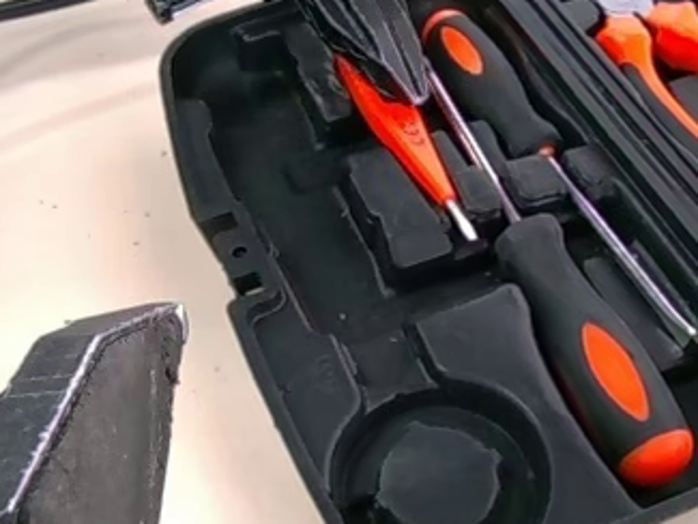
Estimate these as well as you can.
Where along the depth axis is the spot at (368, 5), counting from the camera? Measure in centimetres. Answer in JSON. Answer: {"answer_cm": 30.6}
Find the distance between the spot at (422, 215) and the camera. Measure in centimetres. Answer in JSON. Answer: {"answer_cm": 27.8}
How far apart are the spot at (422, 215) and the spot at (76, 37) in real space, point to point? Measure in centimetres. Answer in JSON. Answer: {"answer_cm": 20.5}
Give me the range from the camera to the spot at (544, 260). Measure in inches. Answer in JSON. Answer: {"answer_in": 10.2}
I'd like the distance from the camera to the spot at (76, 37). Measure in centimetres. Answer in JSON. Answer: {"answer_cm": 39.4}
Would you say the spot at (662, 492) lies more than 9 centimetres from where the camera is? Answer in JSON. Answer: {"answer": true}
